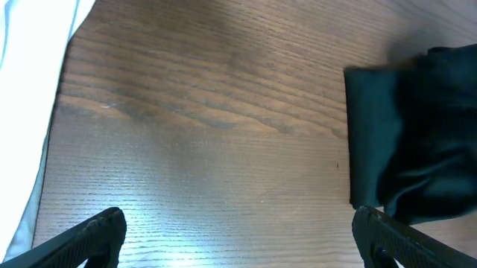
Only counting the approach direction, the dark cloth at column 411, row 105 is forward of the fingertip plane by 25.1 cm.
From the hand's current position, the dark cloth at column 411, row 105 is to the right.
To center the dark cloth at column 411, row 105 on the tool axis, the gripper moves 24.1 cm to the right and 4.0 cm down.
